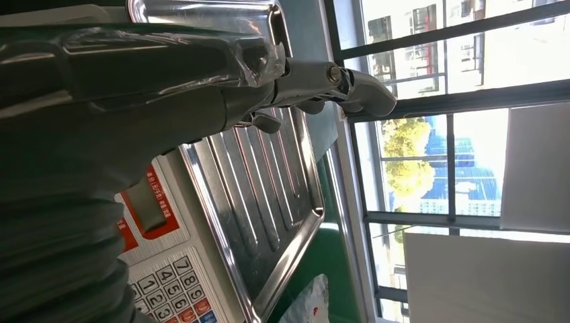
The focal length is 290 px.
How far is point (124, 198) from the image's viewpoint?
21.9 centimetres

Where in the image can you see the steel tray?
(263, 196)
